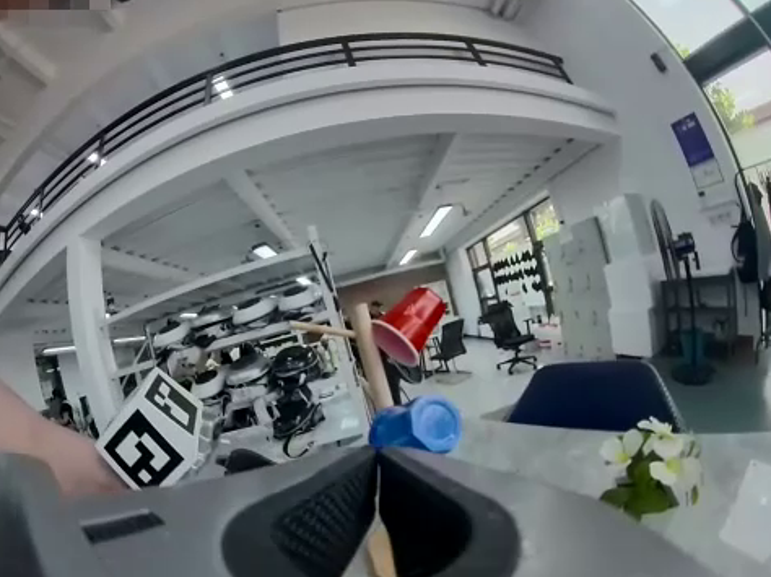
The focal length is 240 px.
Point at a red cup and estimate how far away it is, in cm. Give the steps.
Location: (404, 330)
Endpoints: (388, 312), (428, 334)
Span in pixels = √((428 − 388)² + (334 − 312)²) = 46 px
Physical span ≈ 4.9 cm
Depth = focal length × physical span / span in pixels = 240 × 4.9 / 46 = 25.6 cm
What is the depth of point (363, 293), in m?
5.143
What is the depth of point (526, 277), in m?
4.409
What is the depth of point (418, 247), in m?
4.903
